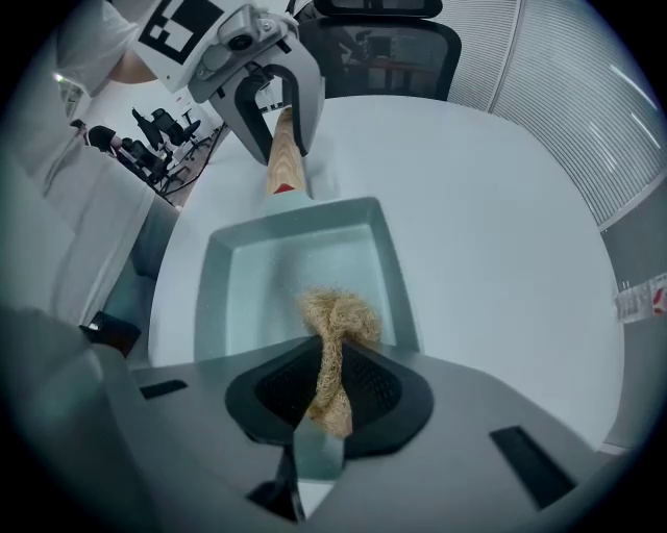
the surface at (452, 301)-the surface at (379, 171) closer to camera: The surface at (452, 301).
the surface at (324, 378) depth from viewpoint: 9 centimeters.
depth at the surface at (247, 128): 10 centimeters.
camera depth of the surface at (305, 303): 12 centimeters.
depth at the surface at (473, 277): 11 centimeters.
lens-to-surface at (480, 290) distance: 10 centimeters.
